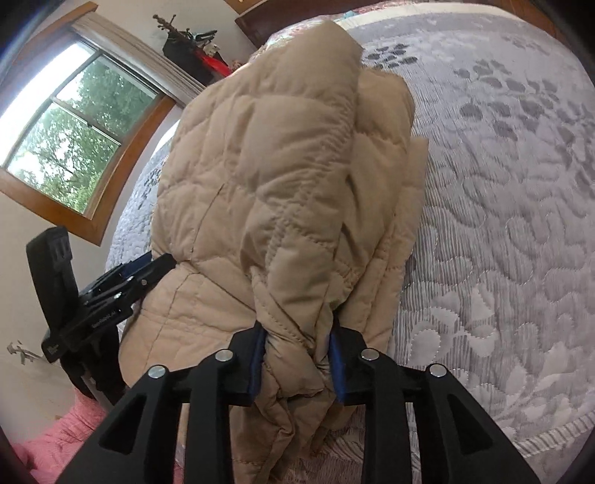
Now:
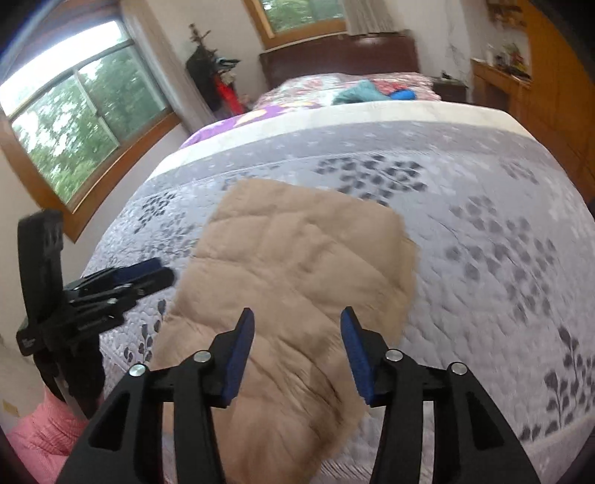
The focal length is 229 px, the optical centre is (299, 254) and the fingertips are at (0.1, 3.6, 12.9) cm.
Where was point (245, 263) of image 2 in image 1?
[190, 176]
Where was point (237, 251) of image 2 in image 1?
[183, 167]
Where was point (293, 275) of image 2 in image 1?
[230, 164]
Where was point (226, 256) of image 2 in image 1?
[175, 179]
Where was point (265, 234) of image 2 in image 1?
[205, 135]
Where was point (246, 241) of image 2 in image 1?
[190, 152]
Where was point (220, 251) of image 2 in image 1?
[171, 177]
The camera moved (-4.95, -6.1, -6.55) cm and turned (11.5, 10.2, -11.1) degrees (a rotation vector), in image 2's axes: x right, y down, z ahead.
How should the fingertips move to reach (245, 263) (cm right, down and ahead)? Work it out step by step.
Same point in image 1: (190, 176)
Lens distortion: too large to triangulate
Depth by eye ~ 24.1 cm
Right of the camera = (x - centre x) * depth / focal length = (245 - 299) * 24.1 / 229 = -5.7 cm
Down from the camera = (y - centre y) * depth / focal length = (263 - 254) * 24.1 / 229 = 0.9 cm
From the fingertips = (right, down, depth) - fingertips = (-5.7, 0.9, 24.1) - (0.1, 3.6, 12.9) = (-5.8, -2.7, 11.2) cm
Between the fingers? no
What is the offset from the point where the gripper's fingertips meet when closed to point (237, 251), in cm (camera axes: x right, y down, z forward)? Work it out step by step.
Same point in image 1: (183, 167)
Lens distortion: too large to triangulate
Depth by eye ~ 25.2 cm
Right of the camera = (x - centre x) * depth / focal length = (237 - 299) * 25.2 / 229 = -6.8 cm
Down from the camera = (y - centre y) * depth / focal length = (251 - 254) * 25.2 / 229 = -0.3 cm
From the fingertips = (right, down, depth) - fingertips = (-6.8, -0.3, 25.2) - (0.1, 3.6, 12.9) = (-6.9, -3.9, 12.3) cm
Between the fingers? no
